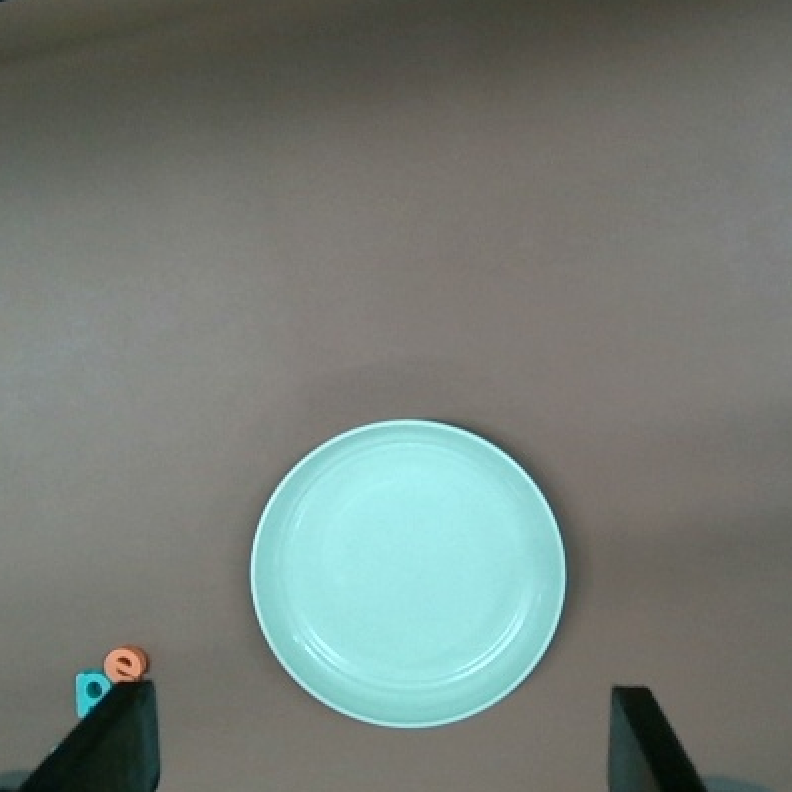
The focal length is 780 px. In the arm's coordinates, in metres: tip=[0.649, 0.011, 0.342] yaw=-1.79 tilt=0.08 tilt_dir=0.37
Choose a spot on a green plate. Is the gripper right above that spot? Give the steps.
Green plate: at (407, 559)
Where the gripper would land: (445, 490)
Offset right in the picture ~ -0.026 m
Offset up in the picture ~ -0.046 m
Picture right, in the arm's axes = (cos(yaw), sin(yaw)) = (cos(-1.79), sin(-1.79)) = (-0.217, -0.976)
Picture up, in the arm's axes = (-sin(yaw), cos(yaw)) = (0.976, -0.217)
Move = offset right * picture right + offset up * picture up = -0.026 * (-0.217, -0.976) + (-0.046) * (0.976, -0.217) = (-0.039, 0.035) m
Goal = tip + move = (0.649, 0.011) + (-0.039, 0.035) = (0.610, 0.046) m
Distance to move = sqrt((-0.039)**2 + 0.035**2) = 0.052 m
Lined up (within 0.02 m)? 0.052 >= 0.02, so no
